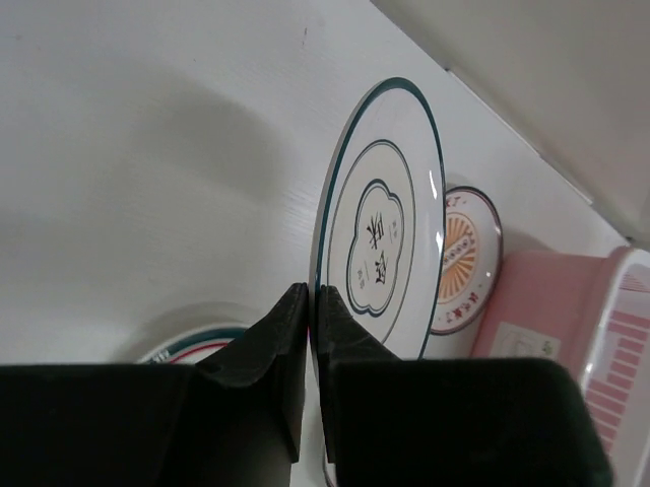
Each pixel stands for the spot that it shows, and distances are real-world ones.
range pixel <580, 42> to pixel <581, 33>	1 centimeter.
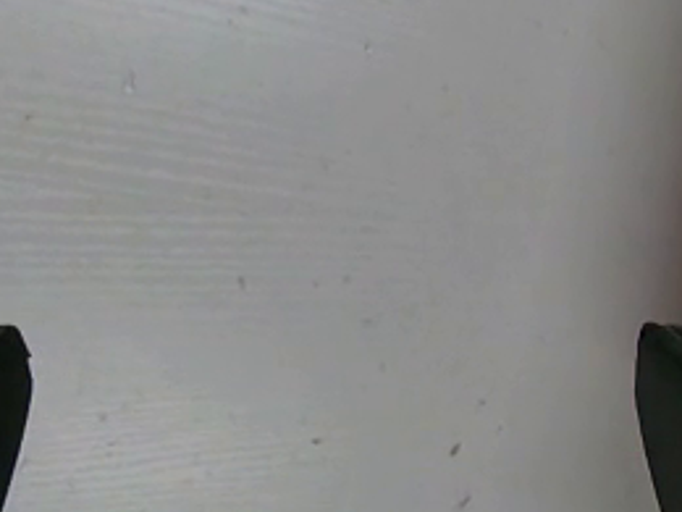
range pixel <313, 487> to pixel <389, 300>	8 centimeters.
